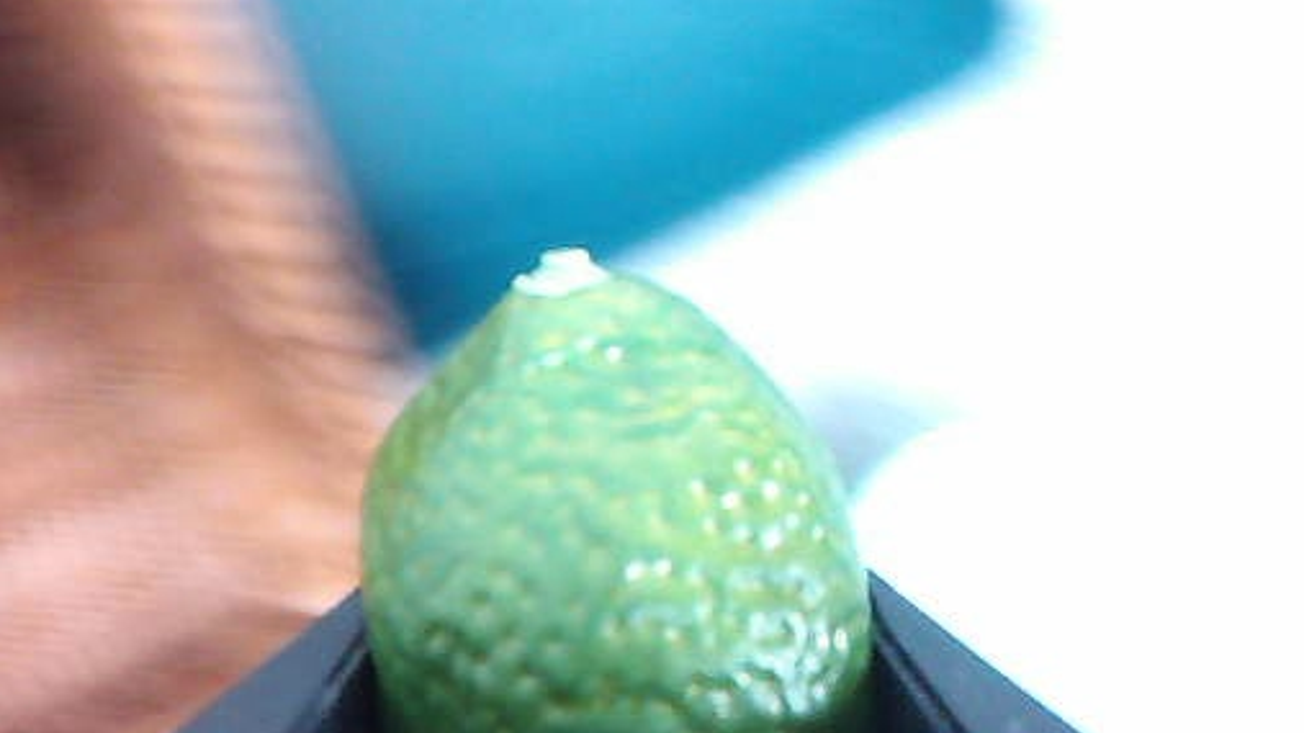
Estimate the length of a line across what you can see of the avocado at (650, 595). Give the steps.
Physical size: about 4.4 cm
Edge pixels: (363, 595), (868, 595)
Size in the image = 868 - 363 = 505 px
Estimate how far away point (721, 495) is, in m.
0.095
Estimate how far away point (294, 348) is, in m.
0.248
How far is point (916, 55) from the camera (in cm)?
38.9
